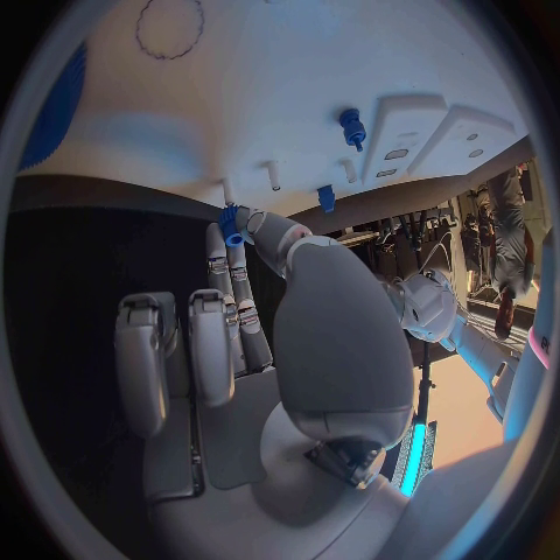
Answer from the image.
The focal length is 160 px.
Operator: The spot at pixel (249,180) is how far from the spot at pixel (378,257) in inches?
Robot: 92.8 inches
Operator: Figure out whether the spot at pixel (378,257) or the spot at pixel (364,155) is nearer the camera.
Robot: The spot at pixel (364,155)
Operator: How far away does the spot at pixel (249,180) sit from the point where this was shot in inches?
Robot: 5.4 inches
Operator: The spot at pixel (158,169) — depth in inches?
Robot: 3.2 inches
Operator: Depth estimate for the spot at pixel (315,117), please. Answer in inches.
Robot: 3.0 inches
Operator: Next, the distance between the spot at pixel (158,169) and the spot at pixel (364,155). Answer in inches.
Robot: 6.9 inches
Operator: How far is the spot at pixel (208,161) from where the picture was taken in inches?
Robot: 3.8 inches
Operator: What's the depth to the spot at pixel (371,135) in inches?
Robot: 3.6 inches
